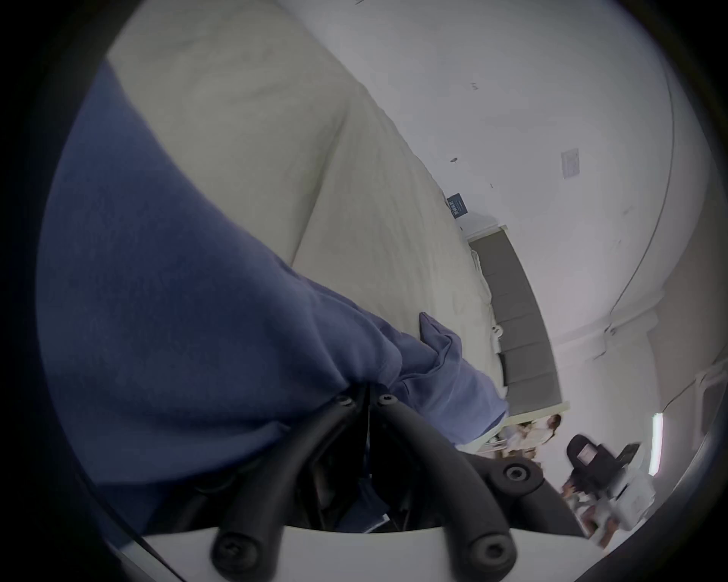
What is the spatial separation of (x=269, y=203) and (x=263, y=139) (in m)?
0.058

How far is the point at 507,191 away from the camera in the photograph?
108.7cm

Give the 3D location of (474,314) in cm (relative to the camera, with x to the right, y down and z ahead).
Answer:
(33.7, 7.0, 60.1)

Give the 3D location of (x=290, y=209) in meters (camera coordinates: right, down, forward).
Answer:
(-0.046, -0.051, 0.121)

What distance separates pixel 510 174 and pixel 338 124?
130.2 centimetres

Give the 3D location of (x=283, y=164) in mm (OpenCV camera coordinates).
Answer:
(-55, -87, 123)

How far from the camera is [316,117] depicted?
6.85 inches

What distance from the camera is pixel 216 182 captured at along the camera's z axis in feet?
0.272

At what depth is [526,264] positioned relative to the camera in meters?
1.657

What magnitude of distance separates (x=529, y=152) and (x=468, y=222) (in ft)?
2.132

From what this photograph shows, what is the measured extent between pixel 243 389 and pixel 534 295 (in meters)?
1.300

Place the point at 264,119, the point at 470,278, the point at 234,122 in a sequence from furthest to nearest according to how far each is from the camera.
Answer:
the point at 470,278 > the point at 264,119 > the point at 234,122

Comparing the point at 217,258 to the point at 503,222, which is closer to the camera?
the point at 217,258

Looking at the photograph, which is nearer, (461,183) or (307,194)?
(307,194)

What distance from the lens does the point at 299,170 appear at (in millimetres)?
136

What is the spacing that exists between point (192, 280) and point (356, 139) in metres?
0.282

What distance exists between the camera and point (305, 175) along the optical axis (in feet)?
0.459

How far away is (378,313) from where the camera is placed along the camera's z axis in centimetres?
17.0

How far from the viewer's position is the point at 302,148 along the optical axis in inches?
5.67

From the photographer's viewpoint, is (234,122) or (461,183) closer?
(234,122)

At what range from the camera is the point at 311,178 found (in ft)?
0.478

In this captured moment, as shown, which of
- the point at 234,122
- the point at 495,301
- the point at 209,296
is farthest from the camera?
the point at 495,301

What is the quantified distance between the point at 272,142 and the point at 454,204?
1.354 meters
